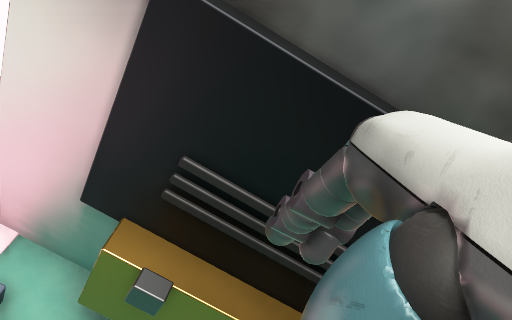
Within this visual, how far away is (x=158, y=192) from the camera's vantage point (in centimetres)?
34.9

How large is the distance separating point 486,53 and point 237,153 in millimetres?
162

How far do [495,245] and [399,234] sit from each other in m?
0.023

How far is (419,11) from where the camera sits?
9.22 inches

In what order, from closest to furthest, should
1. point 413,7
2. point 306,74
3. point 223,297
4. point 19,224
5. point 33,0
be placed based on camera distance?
point 413,7 < point 306,74 < point 33,0 < point 223,297 < point 19,224

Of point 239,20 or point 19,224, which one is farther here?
point 19,224

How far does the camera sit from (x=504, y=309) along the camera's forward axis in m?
0.072

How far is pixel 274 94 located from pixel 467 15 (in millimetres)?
113

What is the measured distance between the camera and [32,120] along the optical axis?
0.353 meters

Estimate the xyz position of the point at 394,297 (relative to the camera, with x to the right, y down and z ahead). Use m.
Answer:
(0.028, 0.028, 0.090)

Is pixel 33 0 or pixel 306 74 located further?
pixel 33 0

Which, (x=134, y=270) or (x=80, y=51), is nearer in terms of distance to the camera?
(x=80, y=51)

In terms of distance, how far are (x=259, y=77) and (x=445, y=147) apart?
0.569 ft

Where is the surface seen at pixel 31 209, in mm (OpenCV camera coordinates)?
(-218, 48, 426)

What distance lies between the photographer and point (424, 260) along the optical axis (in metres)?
0.089

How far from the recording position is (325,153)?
0.945ft

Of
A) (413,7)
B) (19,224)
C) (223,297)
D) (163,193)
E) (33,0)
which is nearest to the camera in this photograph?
(413,7)

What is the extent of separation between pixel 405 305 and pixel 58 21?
28.6cm

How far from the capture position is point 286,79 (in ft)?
0.861

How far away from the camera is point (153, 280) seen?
345 mm

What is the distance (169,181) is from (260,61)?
0.411ft

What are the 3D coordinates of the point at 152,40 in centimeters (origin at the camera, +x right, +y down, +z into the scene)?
(-6.3, -7.3, 26.8)

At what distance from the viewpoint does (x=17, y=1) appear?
0.952ft
